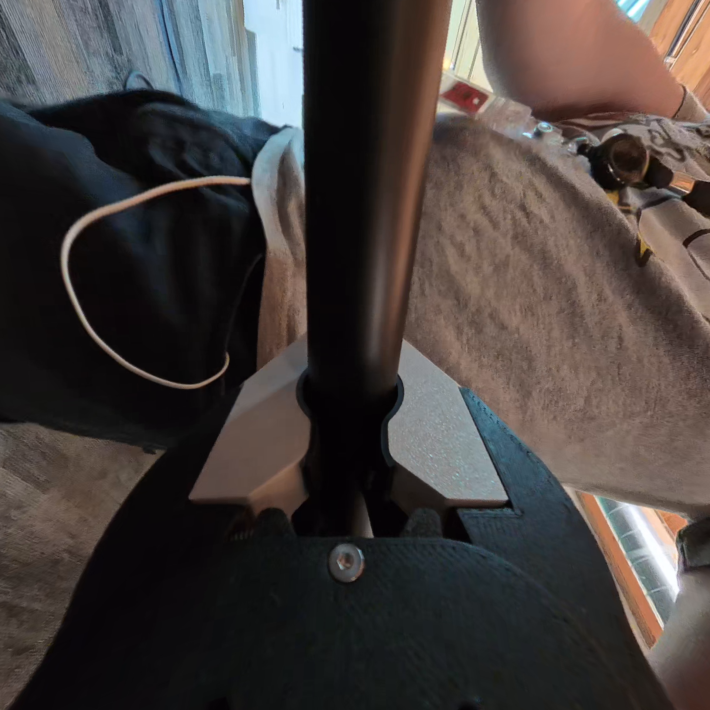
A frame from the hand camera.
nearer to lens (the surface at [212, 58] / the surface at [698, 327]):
The surface at [698, 327].
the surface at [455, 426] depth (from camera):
0.080 metres.
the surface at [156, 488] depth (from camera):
0.066 metres.
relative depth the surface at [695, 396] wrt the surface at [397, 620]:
0.143 metres.
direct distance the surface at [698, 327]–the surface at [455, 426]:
0.213 metres.
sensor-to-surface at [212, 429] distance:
0.080 metres.
